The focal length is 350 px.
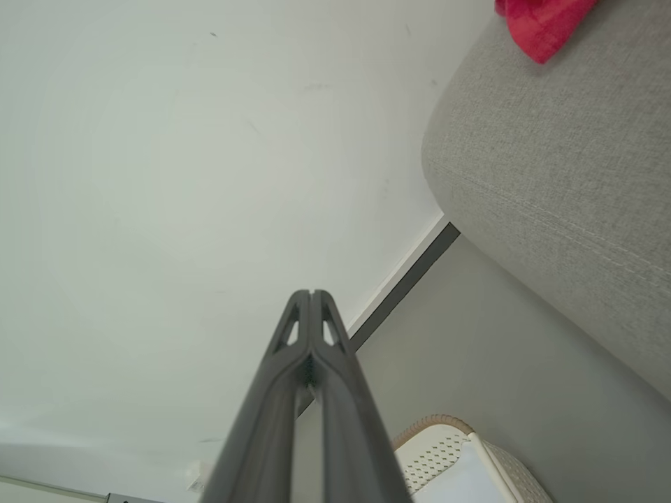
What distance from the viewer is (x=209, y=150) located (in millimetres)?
596

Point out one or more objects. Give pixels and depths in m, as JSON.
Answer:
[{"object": "seat", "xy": [602, 175], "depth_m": 0.204}]

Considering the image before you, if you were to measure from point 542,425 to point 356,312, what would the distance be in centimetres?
44.3

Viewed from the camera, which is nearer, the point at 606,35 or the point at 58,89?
the point at 606,35

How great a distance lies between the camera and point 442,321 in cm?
69.9

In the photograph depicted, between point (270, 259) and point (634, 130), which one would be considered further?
point (270, 259)

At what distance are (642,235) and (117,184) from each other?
2.260ft

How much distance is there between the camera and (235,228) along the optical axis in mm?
668

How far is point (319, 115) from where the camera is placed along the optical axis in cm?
60.9

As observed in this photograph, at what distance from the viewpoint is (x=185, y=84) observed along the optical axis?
54.6cm

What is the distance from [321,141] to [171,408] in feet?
2.511

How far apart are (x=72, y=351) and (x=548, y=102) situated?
36.76 inches

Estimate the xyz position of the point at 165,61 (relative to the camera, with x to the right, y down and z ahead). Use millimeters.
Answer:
(-262, -292, 527)

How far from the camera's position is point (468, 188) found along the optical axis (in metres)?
0.324

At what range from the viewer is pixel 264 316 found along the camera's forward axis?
2.548 ft

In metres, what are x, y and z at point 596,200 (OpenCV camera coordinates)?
(0.151, -0.030, 0.206)

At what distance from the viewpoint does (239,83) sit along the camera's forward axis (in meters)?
0.563
